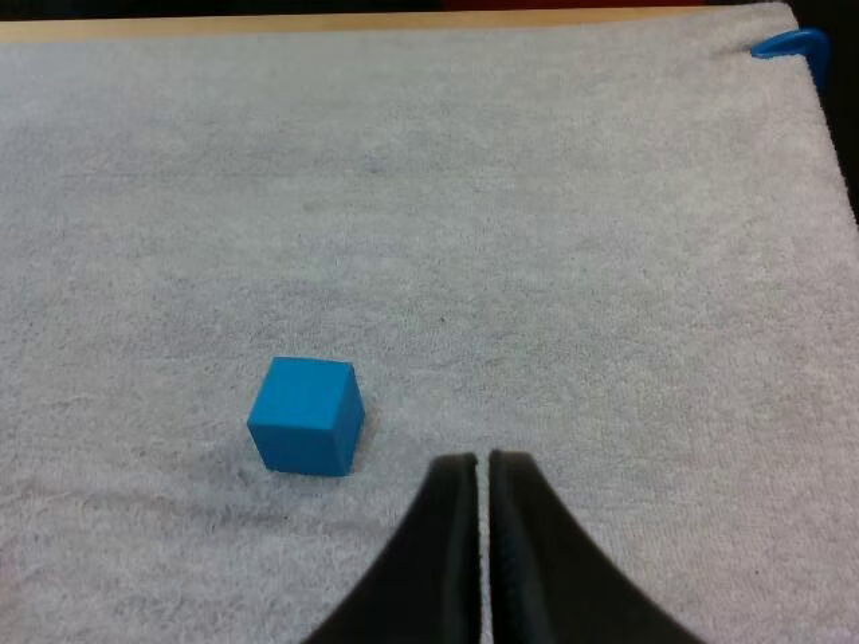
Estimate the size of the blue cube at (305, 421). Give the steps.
True size ≈ 5.4 cm
Opposite edges: (300, 474), (311, 358)
Size in the image = √((311 − 300)² + (474 − 358)²) = 117 px
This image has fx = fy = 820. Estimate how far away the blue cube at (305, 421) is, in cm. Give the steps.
Distance from the camera = focal length × true size / size in the image = 820 × 5.4 / 117 = 37.8 cm
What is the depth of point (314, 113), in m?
0.591
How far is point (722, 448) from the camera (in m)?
0.367
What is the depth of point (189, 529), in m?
0.364
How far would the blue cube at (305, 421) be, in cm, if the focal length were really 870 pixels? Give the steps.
Distance from the camera = focal length × true size / size in the image = 870 × 5.4 / 117 = 40.2 cm
